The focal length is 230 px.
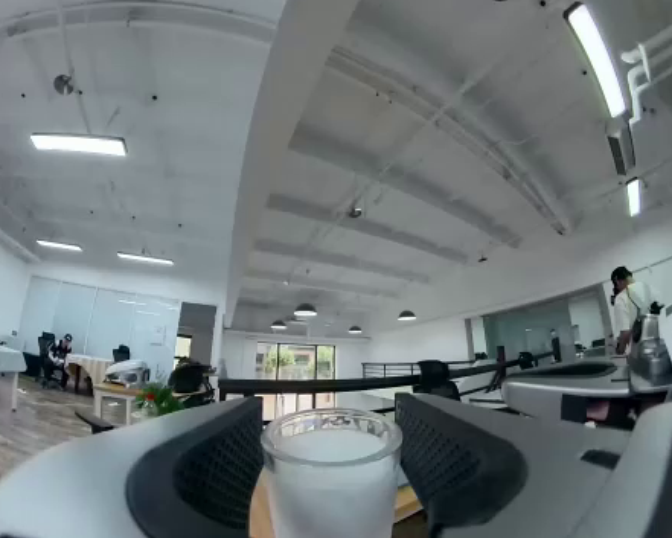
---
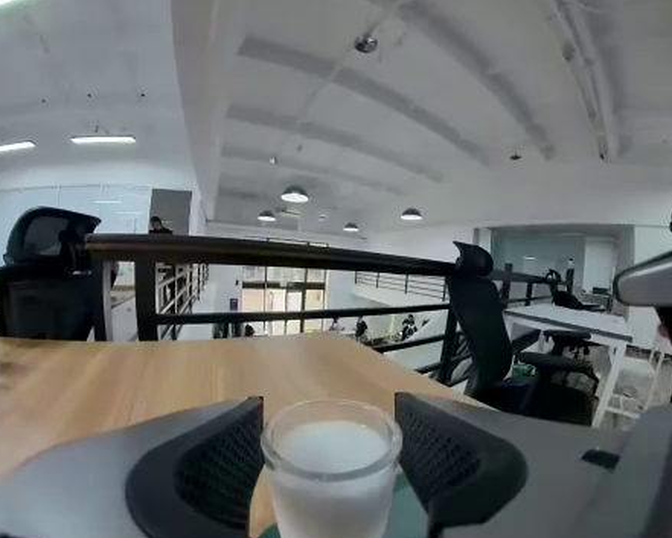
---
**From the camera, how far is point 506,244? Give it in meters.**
5.87 m

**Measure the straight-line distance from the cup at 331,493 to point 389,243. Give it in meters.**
7.89 m

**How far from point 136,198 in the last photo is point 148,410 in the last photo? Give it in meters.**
5.67 m

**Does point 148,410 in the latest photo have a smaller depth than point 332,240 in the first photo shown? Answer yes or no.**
yes

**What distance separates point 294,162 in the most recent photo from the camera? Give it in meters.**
5.60 m

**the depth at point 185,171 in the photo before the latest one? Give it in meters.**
3.09 m

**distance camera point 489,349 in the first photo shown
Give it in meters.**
6.12 m

